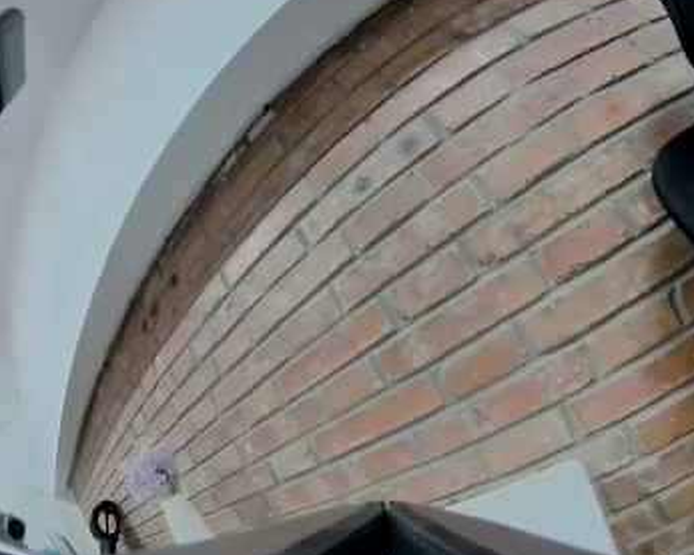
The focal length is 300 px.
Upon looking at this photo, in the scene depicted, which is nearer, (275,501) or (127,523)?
(275,501)

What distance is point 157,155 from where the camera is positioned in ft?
1.58

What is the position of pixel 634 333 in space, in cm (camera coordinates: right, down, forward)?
(32.4, 4.4, 25.3)

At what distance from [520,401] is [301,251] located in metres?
0.38

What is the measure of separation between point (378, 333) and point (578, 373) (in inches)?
10.33

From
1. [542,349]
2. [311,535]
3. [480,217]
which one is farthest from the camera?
[480,217]

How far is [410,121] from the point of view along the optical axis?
0.42m

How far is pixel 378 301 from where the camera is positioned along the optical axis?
415mm

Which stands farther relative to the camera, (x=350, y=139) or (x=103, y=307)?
(x=103, y=307)

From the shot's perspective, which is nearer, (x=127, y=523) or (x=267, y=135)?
(x=267, y=135)

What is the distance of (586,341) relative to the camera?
0.28m

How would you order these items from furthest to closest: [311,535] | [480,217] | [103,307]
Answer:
1. [103,307]
2. [480,217]
3. [311,535]

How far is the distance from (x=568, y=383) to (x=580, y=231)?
0.18m

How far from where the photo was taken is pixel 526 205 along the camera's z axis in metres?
0.33

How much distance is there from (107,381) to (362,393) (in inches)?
40.36

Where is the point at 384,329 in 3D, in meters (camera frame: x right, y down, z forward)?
(0.050, 0.070, 0.406)

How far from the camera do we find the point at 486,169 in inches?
14.27

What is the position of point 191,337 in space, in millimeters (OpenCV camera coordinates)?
(-343, 118, 630)

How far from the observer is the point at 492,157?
14.20 inches

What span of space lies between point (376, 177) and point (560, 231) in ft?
0.83

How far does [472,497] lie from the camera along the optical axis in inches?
12.37

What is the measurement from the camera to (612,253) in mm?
278

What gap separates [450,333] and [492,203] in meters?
0.17
